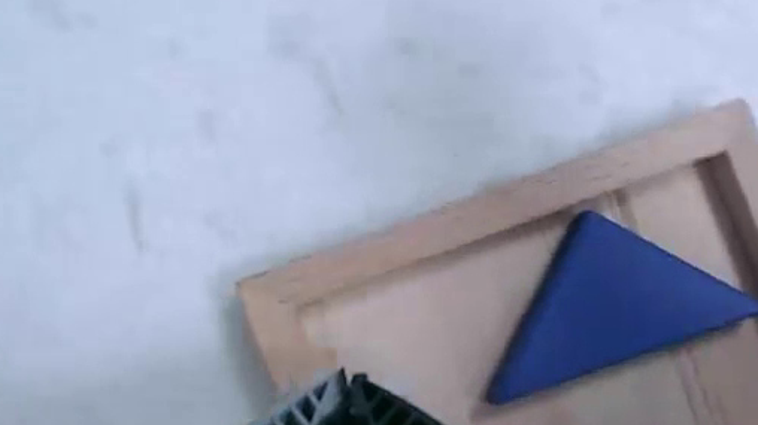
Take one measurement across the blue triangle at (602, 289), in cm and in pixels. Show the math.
Actual size ~ 3.4 cm
Edges: (577, 214), (627, 361)
Size in pixels = sqrt((627 - 577)**2 + (361 - 214)**2) = 155 px
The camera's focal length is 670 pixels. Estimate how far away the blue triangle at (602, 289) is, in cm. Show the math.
Depth = focal length * actual size / size in pixels = 670 * 3.4 / 155 = 14.7 cm
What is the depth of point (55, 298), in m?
0.14
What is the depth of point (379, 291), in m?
0.15
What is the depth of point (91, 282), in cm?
14.4
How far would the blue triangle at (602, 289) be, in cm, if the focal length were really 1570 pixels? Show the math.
Depth = focal length * actual size / size in pixels = 1570 * 3.4 / 155 = 34.4 cm
